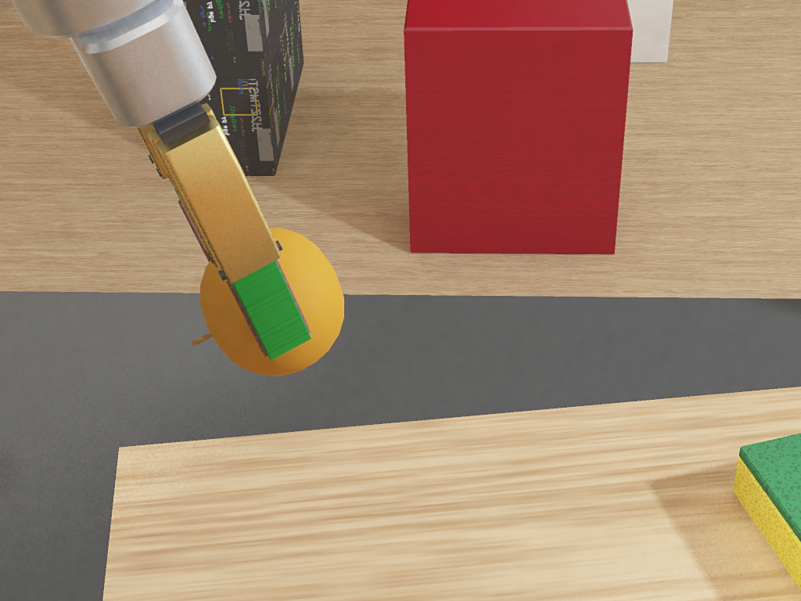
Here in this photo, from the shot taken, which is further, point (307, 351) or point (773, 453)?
point (773, 453)

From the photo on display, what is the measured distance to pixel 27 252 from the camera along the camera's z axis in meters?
2.431

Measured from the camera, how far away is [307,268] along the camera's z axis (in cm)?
60.2

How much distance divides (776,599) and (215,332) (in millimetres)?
308

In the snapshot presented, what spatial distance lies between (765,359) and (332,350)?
26.8 cm

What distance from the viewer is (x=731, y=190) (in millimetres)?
2531

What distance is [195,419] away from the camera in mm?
775

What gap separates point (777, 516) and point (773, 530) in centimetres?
1.2

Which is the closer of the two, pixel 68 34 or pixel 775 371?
pixel 68 34

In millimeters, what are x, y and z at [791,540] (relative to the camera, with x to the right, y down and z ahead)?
(196, 120, 655)

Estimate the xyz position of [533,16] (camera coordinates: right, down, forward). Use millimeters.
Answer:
(219, -467, 2148)

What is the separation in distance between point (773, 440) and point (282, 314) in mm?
287

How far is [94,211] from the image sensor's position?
2538mm

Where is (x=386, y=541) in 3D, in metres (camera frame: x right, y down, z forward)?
(-0.008, 0.128, 0.692)

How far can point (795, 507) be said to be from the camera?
658 millimetres

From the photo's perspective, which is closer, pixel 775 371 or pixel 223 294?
pixel 223 294

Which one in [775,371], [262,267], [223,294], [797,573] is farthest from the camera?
[775,371]

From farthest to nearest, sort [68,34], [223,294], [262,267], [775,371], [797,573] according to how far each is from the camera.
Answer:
[775,371] → [797,573] → [223,294] → [262,267] → [68,34]

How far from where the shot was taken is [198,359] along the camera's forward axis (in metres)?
0.820

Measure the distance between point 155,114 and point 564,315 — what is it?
1.323ft

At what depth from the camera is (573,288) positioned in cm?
229.0

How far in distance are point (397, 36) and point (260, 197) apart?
0.761 metres

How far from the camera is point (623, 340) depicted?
2.702 feet
